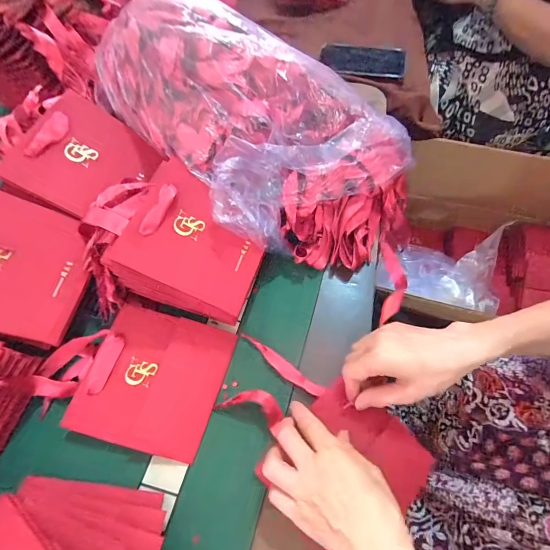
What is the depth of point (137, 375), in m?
0.374
